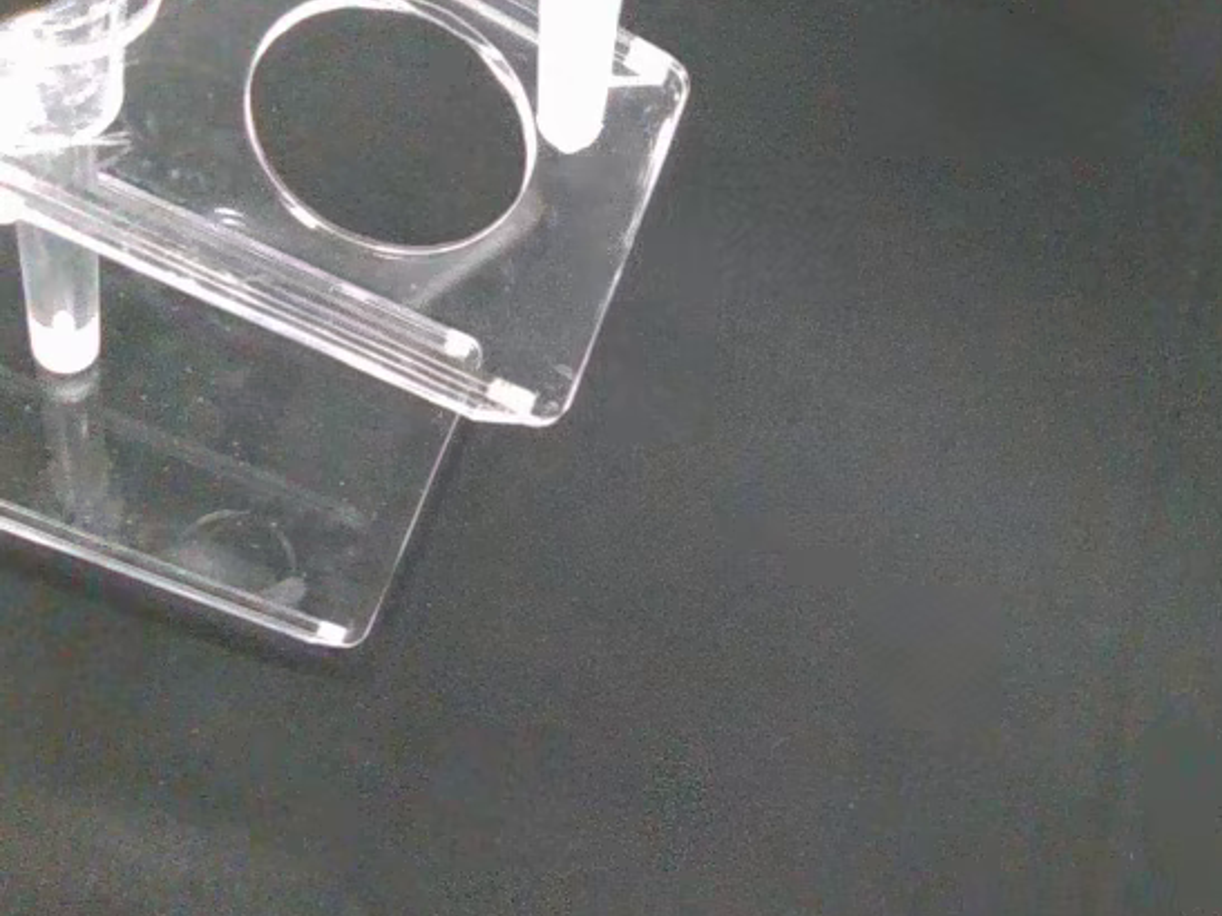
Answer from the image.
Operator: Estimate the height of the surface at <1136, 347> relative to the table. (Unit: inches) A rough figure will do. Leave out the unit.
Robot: 0
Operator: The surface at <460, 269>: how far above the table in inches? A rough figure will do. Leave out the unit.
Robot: 7
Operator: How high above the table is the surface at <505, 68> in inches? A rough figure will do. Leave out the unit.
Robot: 7
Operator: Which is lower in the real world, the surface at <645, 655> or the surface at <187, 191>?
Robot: surface at <645, 655>
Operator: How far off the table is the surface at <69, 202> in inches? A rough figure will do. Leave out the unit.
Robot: 7
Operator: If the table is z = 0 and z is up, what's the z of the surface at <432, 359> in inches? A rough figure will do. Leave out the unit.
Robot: 7
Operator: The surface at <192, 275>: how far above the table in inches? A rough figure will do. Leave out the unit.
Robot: 7
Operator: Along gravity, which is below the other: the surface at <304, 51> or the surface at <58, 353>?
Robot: surface at <58, 353>
